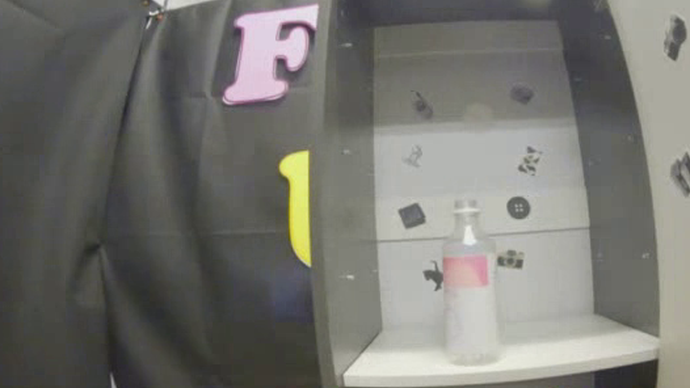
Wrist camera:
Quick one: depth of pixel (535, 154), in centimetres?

67.9

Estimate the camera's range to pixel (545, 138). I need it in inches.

26.7

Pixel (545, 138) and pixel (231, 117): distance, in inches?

30.1

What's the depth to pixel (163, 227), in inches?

39.5

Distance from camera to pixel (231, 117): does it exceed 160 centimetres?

no

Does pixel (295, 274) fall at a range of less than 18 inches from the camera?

no

